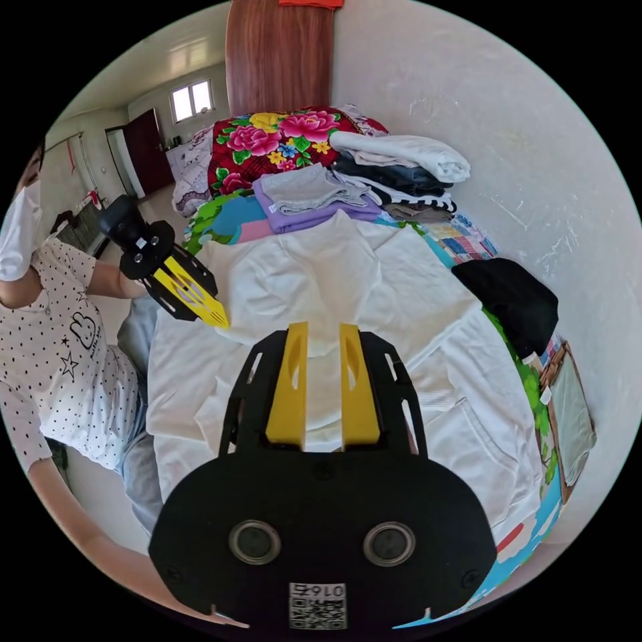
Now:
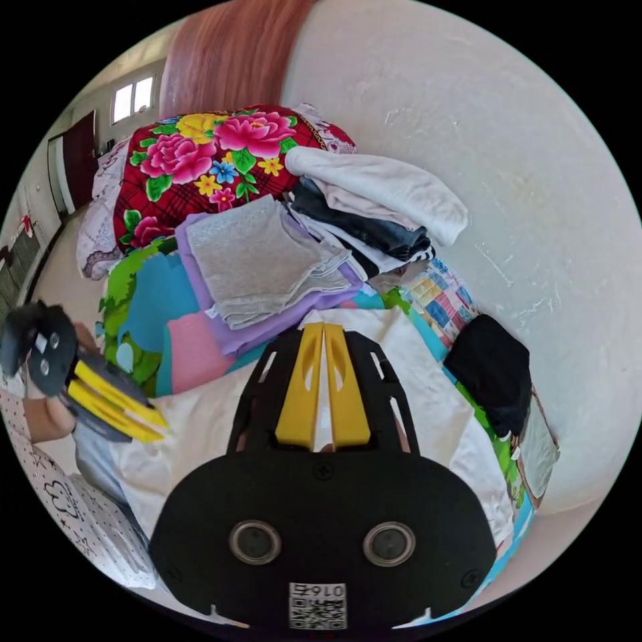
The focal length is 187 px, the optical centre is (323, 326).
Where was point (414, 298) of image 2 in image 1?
[430, 231]
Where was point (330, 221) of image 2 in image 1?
[359, 174]
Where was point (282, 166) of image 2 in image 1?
[329, 147]
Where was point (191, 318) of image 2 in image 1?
[258, 222]
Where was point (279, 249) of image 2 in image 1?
[321, 187]
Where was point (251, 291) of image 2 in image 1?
[299, 200]
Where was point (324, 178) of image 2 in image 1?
[354, 147]
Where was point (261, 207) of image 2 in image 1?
[313, 170]
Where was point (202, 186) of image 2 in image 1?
[272, 158]
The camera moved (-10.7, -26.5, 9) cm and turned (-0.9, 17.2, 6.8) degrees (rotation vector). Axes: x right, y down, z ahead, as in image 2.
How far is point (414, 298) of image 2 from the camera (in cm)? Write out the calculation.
Match in image 1: (430, 231)
Lens distortion: too large to triangulate
Depth ≈ 48.6 cm
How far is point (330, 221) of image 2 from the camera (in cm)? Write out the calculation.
Match in image 1: (359, 174)
Lens distortion: too large to triangulate
Depth ≈ 39.3 cm
